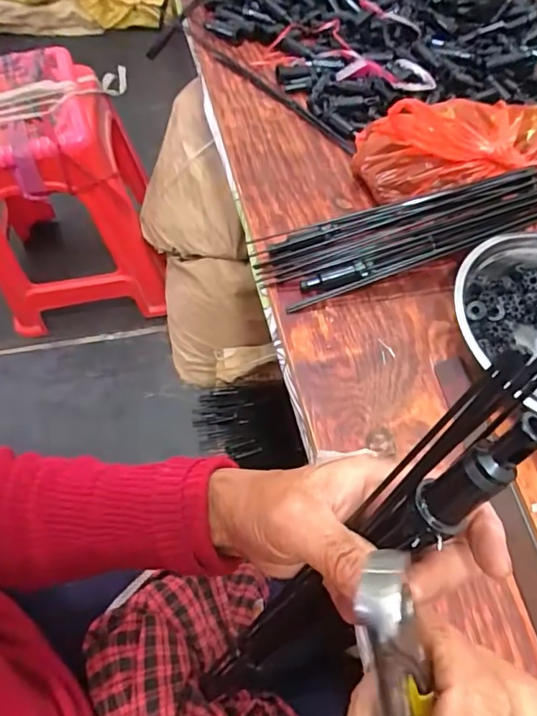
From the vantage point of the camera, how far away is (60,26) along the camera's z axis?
211.5 centimetres

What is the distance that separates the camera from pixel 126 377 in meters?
1.36

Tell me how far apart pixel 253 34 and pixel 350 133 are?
0.27 meters

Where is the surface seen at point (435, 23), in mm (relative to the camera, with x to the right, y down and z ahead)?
(286, -567, 838)

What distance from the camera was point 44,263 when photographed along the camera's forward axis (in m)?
1.55

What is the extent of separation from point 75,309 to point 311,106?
0.99m

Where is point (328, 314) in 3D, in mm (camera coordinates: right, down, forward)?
(67, -50, 541)

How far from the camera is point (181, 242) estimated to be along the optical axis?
110.3 cm

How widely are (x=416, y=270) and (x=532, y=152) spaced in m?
0.19

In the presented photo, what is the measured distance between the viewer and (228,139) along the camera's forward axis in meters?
0.68

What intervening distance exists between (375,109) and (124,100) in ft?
4.92

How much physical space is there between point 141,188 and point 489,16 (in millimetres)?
880

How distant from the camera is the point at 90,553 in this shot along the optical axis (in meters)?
0.34

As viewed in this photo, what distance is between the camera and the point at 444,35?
844mm

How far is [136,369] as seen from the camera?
1359mm

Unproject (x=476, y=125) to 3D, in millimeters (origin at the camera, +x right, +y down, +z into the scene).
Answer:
(243, -271, 574)

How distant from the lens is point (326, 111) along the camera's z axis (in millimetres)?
694
